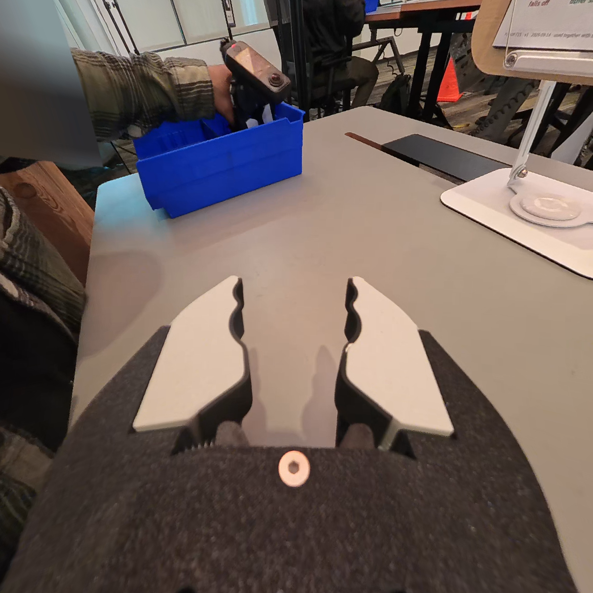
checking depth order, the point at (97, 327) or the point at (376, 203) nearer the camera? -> point at (97, 327)
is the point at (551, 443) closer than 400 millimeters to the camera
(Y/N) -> Y
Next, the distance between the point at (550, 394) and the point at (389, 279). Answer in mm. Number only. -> 166
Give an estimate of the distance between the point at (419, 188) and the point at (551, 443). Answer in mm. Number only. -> 370
